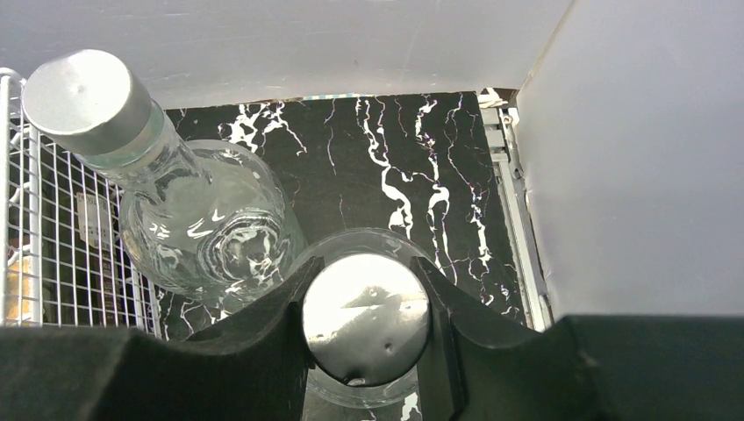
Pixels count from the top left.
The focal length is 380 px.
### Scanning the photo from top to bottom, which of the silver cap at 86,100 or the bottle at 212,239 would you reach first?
the silver cap

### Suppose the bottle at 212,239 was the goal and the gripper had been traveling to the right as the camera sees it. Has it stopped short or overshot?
overshot

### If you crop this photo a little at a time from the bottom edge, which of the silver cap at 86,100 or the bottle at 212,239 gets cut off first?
the bottle

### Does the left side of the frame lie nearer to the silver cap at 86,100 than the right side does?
yes

